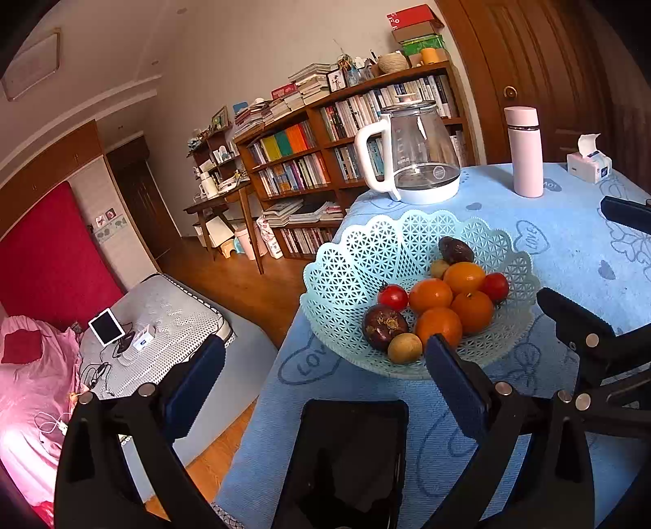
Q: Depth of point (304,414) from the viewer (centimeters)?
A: 16.3
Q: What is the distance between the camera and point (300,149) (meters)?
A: 1.544
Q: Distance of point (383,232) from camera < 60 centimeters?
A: yes
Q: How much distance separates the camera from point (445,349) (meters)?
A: 0.092
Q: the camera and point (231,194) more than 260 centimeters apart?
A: no
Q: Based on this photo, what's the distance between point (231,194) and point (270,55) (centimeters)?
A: 115.5
